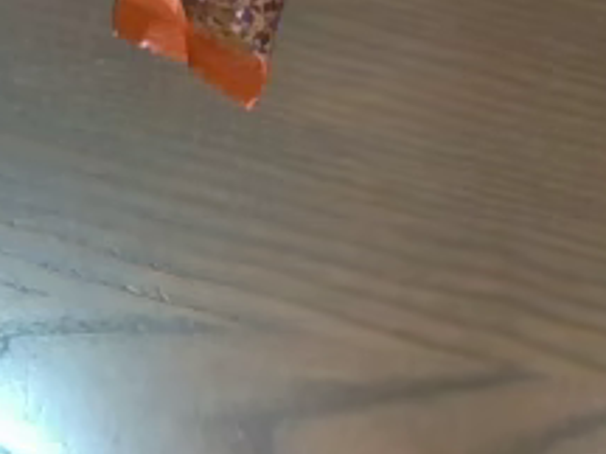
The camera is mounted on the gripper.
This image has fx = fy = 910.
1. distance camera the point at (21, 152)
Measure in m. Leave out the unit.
0.267
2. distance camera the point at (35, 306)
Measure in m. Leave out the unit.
0.282
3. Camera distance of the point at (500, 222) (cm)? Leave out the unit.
33.1
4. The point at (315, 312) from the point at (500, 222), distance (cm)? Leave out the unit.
7.1
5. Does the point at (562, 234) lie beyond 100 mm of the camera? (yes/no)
yes
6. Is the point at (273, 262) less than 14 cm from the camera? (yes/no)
no
